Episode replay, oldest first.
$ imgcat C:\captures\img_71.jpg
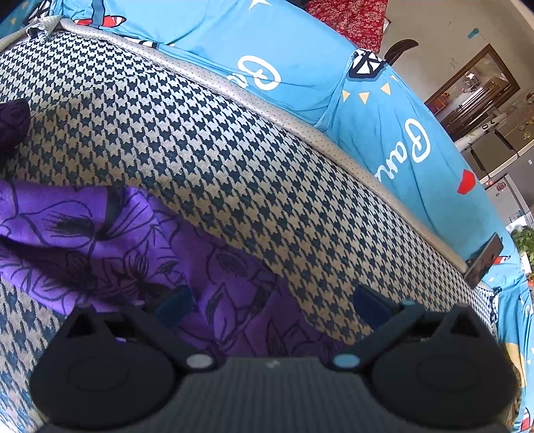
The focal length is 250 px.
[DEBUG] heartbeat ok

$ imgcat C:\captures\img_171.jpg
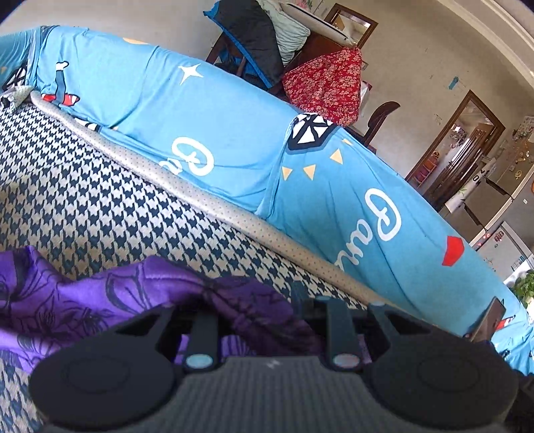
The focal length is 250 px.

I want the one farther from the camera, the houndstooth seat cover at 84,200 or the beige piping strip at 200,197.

the beige piping strip

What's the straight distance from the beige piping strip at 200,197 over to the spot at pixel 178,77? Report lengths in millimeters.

approx. 192 mm

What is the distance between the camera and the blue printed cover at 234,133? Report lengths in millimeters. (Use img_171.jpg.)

approx. 329 mm

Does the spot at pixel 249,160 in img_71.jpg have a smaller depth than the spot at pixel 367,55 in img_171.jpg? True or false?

true

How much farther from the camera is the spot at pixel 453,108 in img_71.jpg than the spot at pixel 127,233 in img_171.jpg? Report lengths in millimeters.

3104 mm

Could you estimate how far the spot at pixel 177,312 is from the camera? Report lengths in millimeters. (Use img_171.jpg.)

approx. 90 mm

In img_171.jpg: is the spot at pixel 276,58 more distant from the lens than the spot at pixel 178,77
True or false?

true

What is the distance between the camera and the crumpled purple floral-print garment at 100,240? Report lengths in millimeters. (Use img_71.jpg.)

approx. 167 mm

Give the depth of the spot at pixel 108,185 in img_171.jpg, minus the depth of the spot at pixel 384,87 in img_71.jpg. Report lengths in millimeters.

-50 mm

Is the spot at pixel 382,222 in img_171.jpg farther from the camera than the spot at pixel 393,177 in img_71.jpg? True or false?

false

